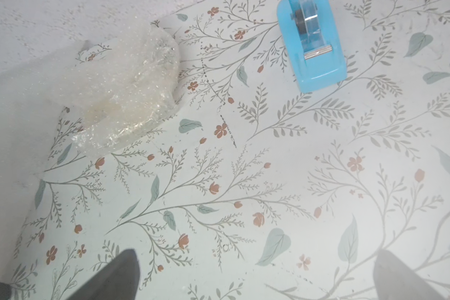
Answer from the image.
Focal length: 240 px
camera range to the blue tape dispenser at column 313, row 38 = 24.8 cm
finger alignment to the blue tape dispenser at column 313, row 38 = 5.6 cm right; 5.3 cm up
